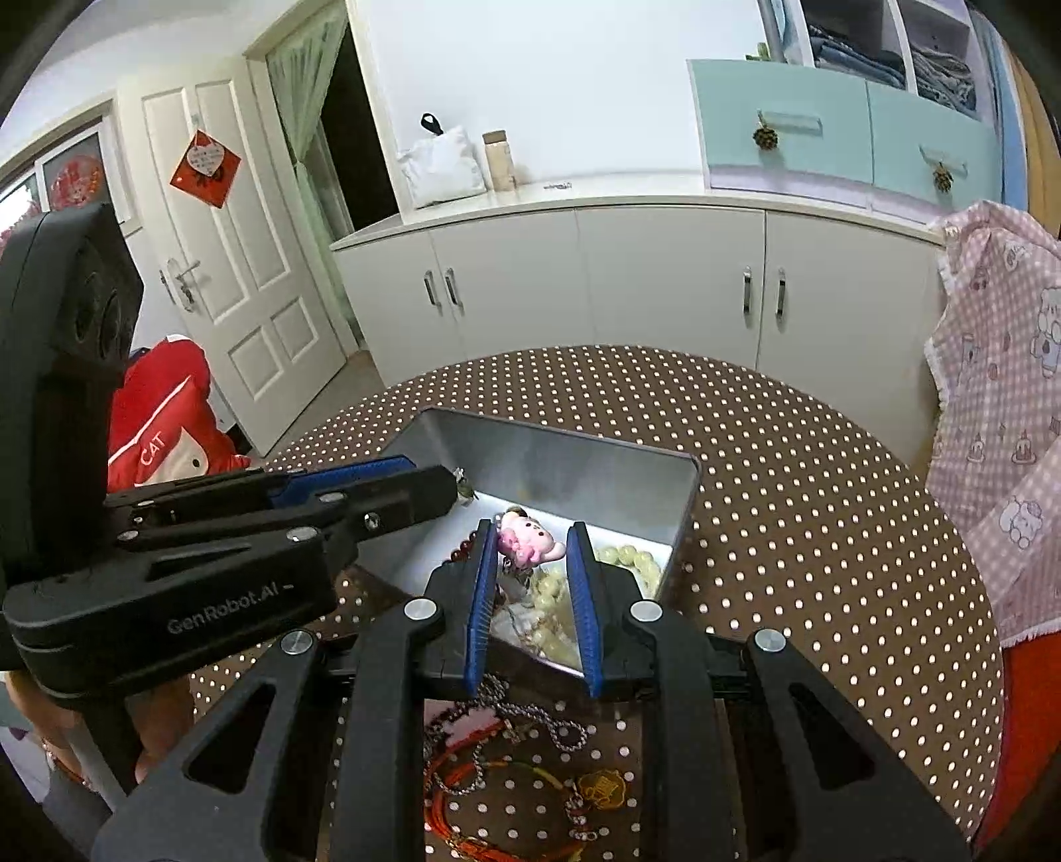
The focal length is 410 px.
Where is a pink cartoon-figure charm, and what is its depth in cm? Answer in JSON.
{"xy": [524, 540], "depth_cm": 11.7}
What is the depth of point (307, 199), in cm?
167.3
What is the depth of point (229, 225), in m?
1.271
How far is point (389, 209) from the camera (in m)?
1.776
